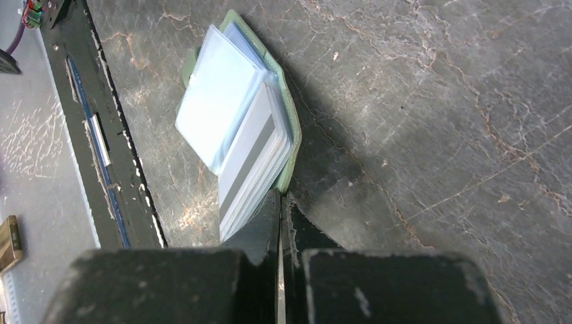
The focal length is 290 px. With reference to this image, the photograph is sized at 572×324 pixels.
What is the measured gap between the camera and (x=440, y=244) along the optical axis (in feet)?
0.499

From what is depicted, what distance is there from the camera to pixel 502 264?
0.451 ft

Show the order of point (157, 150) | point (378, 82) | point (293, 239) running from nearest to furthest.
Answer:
1. point (293, 239)
2. point (378, 82)
3. point (157, 150)

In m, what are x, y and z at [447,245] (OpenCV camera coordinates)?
(0.084, 0.043, 0.150)

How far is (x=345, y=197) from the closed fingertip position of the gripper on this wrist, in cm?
5.0

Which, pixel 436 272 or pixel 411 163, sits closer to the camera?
pixel 436 272

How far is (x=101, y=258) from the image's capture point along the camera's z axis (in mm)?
33

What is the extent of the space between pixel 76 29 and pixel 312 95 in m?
0.364

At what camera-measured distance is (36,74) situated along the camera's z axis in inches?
17.57

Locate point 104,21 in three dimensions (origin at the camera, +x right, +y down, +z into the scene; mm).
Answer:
(-210, -165, 338)

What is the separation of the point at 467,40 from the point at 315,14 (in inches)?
3.60

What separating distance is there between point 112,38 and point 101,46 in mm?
26

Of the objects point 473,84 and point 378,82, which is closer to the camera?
point 473,84

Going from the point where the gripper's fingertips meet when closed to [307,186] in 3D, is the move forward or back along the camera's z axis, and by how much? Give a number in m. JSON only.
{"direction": "forward", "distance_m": 0.045}

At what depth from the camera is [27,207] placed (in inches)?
18.92

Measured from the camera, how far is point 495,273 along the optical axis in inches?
5.47

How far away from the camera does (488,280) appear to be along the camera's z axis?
141mm

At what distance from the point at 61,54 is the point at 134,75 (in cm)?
18.2

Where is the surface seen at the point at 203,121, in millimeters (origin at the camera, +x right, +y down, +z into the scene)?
(-63, -32, 224)

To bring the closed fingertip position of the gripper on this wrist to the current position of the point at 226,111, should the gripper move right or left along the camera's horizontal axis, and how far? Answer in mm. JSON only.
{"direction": "left", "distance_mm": 40}

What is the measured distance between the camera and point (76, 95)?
0.371 meters

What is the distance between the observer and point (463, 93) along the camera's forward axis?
14.5 cm

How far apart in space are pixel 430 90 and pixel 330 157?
67mm

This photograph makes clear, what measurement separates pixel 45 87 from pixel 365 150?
488mm

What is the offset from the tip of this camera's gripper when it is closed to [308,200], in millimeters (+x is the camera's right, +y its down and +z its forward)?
(18, 8, 45)

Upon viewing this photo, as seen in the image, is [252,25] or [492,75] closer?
[492,75]

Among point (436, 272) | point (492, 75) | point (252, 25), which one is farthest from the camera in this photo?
point (252, 25)
